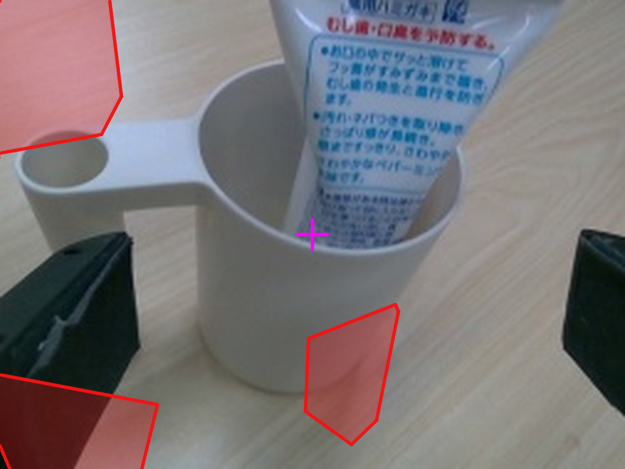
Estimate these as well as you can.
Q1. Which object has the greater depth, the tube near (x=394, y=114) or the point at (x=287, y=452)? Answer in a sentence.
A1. Of the tube near (x=394, y=114) and the point at (x=287, y=452), the one with the larger depth is the point at (x=287, y=452).

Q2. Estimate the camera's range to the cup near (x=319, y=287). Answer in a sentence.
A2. Along the camera's viewing axis, the cup near (x=319, y=287) is 13.7 cm out.

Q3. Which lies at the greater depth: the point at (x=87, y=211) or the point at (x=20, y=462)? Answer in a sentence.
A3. In terms of distance to the camera, between the point at (x=87, y=211) and the point at (x=20, y=462) the larger belongs to the point at (x=87, y=211).

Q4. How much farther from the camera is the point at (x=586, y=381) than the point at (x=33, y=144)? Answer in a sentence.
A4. How much farther the point at (x=586, y=381) is than the point at (x=33, y=144) from the camera: 10.3 cm.

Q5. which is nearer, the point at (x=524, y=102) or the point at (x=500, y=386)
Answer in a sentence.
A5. Of the point at (x=524, y=102) and the point at (x=500, y=386), the shallower in depth is the point at (x=500, y=386).

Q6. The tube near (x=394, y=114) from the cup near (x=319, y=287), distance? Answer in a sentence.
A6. The distance of the tube near (x=394, y=114) from the cup near (x=319, y=287) is about 4.7 cm.

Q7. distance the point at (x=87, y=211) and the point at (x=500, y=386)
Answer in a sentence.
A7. The Euclidean distance from the point at (x=87, y=211) to the point at (x=500, y=386) measures 17.4 cm.

